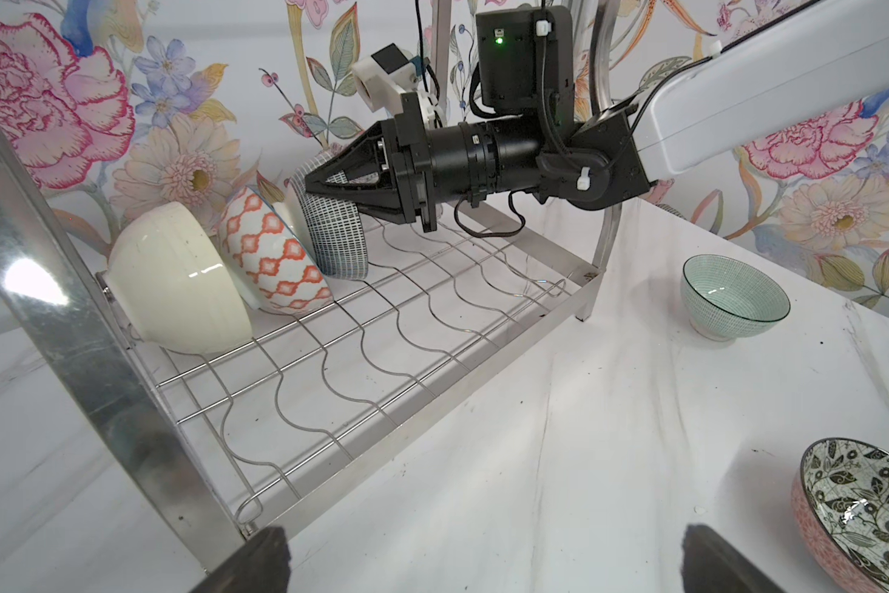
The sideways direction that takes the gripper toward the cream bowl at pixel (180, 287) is left.
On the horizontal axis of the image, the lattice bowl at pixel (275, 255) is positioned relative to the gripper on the left.
